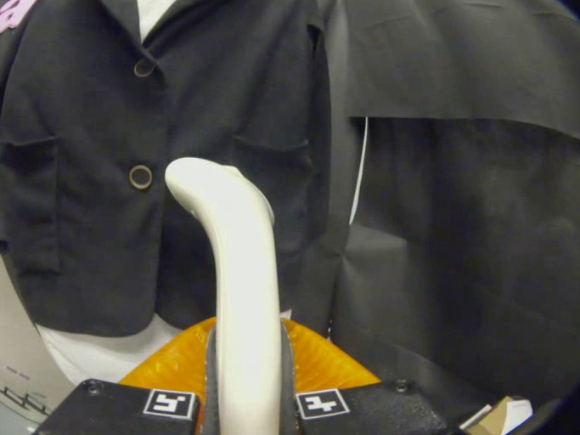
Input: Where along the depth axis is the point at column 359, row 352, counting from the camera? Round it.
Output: approximately 87 centimetres
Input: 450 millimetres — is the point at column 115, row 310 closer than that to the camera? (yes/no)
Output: yes
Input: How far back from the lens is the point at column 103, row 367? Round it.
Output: approximately 22 centimetres
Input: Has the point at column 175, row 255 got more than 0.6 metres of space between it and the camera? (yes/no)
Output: no
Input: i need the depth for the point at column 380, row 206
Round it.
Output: approximately 86 centimetres
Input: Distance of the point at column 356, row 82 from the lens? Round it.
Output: approximately 75 centimetres
